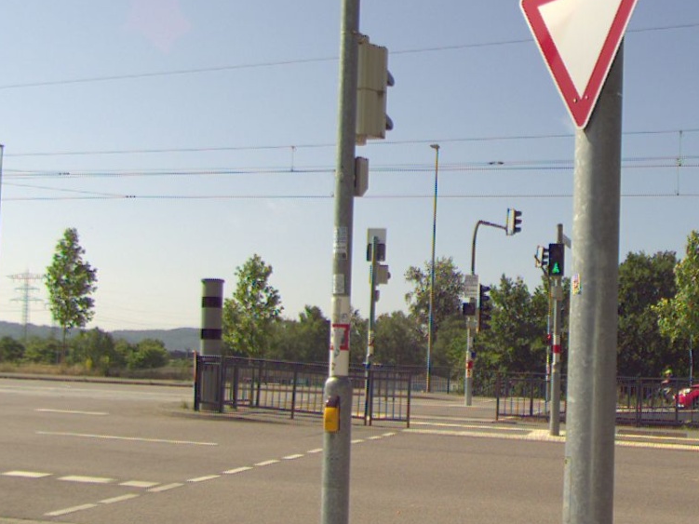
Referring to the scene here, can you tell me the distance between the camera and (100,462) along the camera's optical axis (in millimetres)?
10274

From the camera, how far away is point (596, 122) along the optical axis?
4312mm

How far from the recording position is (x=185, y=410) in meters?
16.7

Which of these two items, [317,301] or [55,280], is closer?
[317,301]

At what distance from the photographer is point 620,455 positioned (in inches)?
470

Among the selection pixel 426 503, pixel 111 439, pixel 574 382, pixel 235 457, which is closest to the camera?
pixel 574 382

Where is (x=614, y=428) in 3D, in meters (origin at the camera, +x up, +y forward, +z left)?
(-2.83, 15.73, -4.73)

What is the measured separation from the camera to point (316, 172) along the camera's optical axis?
5314 mm

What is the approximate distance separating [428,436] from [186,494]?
6.01 m

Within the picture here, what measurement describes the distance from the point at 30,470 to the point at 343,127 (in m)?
5.75

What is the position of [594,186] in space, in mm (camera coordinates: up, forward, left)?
(344, 4257, -1154)

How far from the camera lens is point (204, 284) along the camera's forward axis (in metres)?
18.4

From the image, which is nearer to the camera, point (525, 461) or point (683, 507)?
point (683, 507)

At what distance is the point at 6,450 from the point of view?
10.9 meters

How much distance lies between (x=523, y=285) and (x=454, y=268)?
47358 millimetres

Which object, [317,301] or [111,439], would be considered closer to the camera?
[317,301]

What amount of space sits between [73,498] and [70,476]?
1.31 meters

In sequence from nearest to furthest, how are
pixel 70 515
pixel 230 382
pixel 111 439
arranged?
pixel 70 515, pixel 111 439, pixel 230 382

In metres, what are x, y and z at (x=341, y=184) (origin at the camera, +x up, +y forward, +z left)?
(0.42, 5.41, 0.03)

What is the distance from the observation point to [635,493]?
348 inches

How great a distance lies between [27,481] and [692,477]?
22.8 ft

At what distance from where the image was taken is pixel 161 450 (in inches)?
447

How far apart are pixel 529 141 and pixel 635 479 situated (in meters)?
6.39
